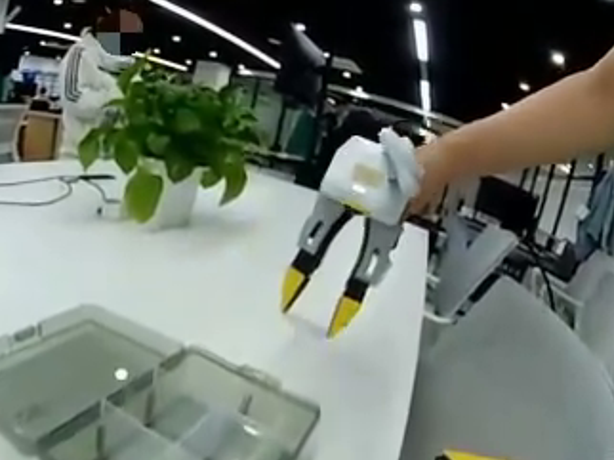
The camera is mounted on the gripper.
[request] Camera-to-spot at pixel (84, 14) range? [m] Tell me briefly.
[reply] Roughly 4.30 metres from the viewpoint.
[request] What's the depth of the spot at pixel (0, 8) in this frame? [m] Answer in a sentence.
[reply] Its depth is about 3.56 metres.
[request] the spot at pixel (77, 375) further than 0.1 metres from cam
Answer yes or no.
[reply] Yes
[request] How far away from the viewer does the spot at pixel (201, 176) sit? [m] Tell me briefly.
[reply] Roughly 0.77 metres.
[request] Which is the more faraway one, the spot at pixel (271, 60) or the spot at pixel (407, 405)? Answer in a sentence.
[reply] The spot at pixel (271, 60) is more distant.
[request] Depth estimate for the spot at pixel (397, 56), please. [m] Answer in a sentence.
[reply] I'd estimate 4.96 metres.
[request] Based on this photo, what's the distance between the spot at pixel (0, 8) and the spot at pixel (407, 405)? [m] Tell me briefly.
[reply] Looks like 5.97 metres.
[request] How long would a straight line from the spot at pixel (271, 60) to the spot at pixel (397, 56) be? [m] Tell me briefly.
[reply] ~1.73 metres
